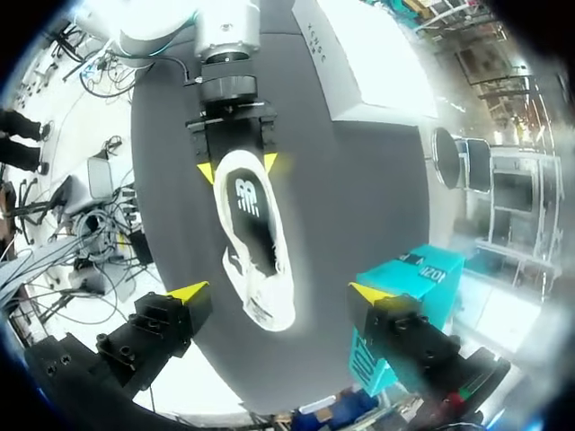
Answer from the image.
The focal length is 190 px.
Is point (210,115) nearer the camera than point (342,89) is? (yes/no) yes
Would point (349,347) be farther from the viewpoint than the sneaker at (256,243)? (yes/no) yes
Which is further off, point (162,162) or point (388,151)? point (388,151)
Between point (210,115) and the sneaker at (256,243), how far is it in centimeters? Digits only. 21.5
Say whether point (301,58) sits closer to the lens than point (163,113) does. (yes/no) no
